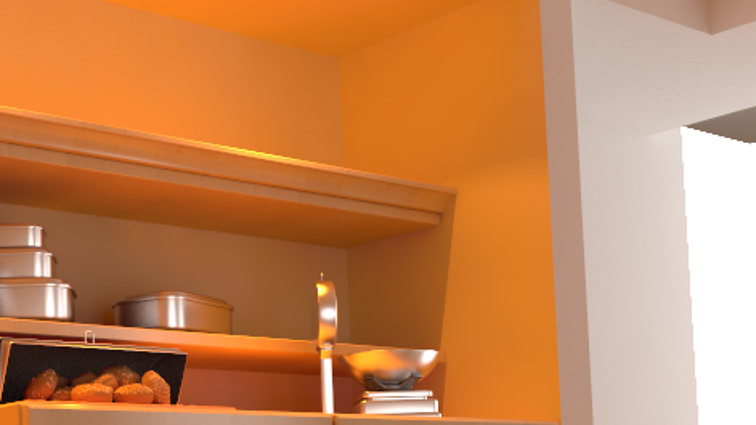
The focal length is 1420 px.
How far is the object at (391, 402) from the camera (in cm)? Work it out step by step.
Edge pixels: (355, 404), (439, 407)
True size ≈ 16.1 cm
Size in the image = √((439 - 355)² + (407 - 404)²) = 84 px
Depth = focal length · true size / size in the image = 1420 · 16.1 / 84 = 272.2 cm
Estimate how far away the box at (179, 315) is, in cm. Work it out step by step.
Edge pixels: (112, 306), (231, 314)
True size ≈ 23.5 cm
Size in the image = √((231 - 112)² + (314 - 306)²) = 119 px
Depth = focal length · true size / size in the image = 1420 · 23.5 / 119 = 280.4 cm
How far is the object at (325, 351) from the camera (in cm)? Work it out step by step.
Edge pixels: (325, 279), (325, 413)
True size ≈ 25.6 cm
Size in the image = 413 - 279 = 134 px
Depth = focal length · true size / size in the image = 1420 · 25.6 / 134 = 271.3 cm
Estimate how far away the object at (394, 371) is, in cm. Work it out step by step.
Edge pixels: (338, 357), (436, 360)
True size ≈ 18.7 cm
Size in the image = √((436 - 338)² + (360 - 357)²) = 98 px
Depth = focal length · true size / size in the image = 1420 · 18.7 / 98 = 271.0 cm
